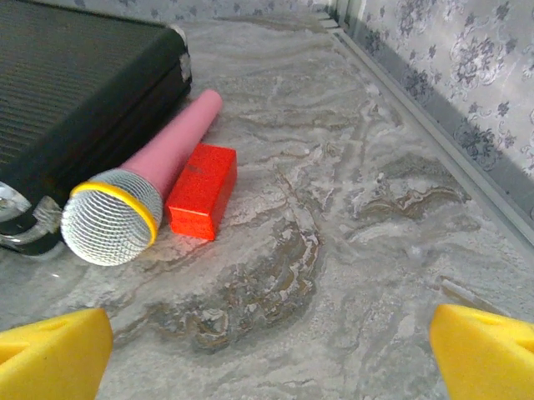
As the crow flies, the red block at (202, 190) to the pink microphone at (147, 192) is 33mm.
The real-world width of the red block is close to 37mm.
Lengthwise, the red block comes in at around 65mm.
